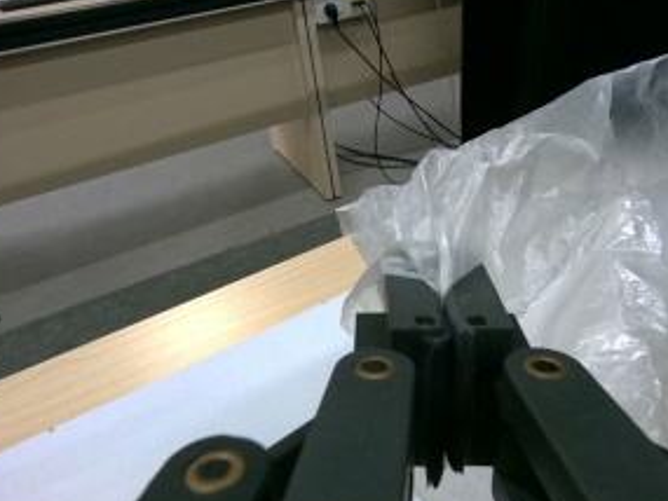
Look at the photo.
Find the real distance, not the image one, between the spot at x=80, y=221 and the spot at x=305, y=45. Round it. Say it as you would aloud. Answer: One hundred ten centimetres
Find the real distance, not the image one, between the spot at x=55, y=399 and the spot at x=242, y=396. Round it. Say it as you would aloud. Answer: Fifteen centimetres
Find the real distance, not the image one, between the spot at x=591, y=69 and the spot at x=280, y=129. Round it. Say it as you would aloud. Answer: One hundred twenty-two centimetres
Depth-wise, the spot at x=55, y=399 or the spot at x=280, y=129: which comes first? Answer: The spot at x=55, y=399
Roughly how much farther back than the spot at x=176, y=476 is the spot at x=305, y=45? Round it. Say it as you would aloud. Answer: One hundred forty-seven centimetres
